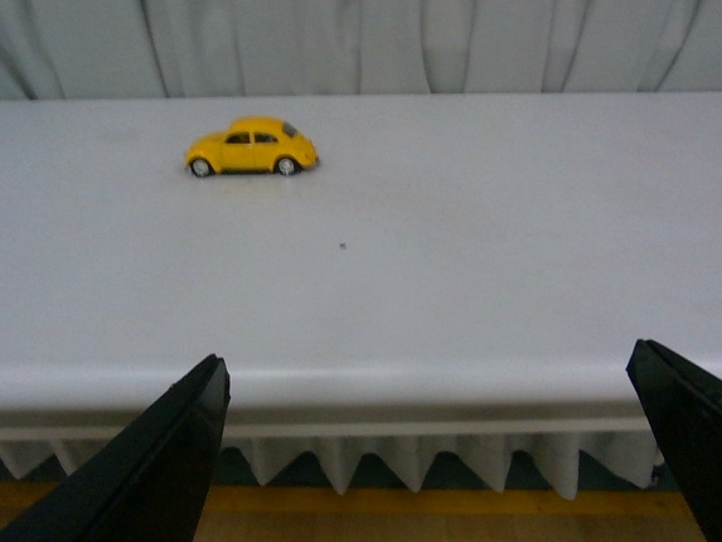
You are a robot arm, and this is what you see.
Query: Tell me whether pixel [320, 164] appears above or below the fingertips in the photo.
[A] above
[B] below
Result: [A] above
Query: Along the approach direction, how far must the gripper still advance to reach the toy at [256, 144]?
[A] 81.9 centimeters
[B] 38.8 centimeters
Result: [B] 38.8 centimeters
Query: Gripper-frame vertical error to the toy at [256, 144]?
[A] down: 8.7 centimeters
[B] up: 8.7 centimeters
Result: [A] down: 8.7 centimeters
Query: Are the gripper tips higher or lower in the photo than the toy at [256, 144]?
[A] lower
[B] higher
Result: [A] lower
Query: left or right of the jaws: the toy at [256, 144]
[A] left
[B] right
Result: [A] left
